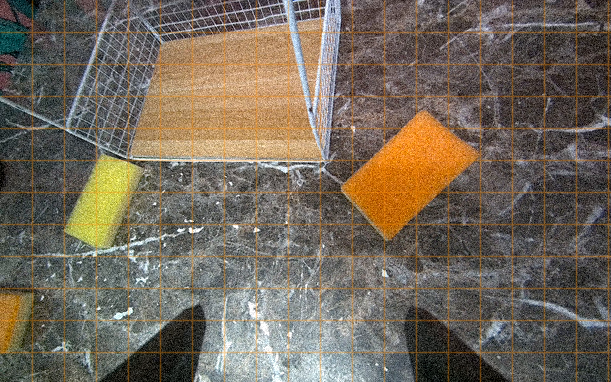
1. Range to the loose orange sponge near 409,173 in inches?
8.5 inches
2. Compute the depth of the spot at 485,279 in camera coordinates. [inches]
7.8 inches
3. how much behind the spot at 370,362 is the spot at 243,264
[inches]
2.0 inches
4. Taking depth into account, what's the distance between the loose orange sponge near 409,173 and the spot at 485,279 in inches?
4.4 inches
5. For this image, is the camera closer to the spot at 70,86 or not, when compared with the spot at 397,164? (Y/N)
N
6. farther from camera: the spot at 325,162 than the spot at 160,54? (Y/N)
N
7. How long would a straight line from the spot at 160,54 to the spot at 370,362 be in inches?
19.4 inches
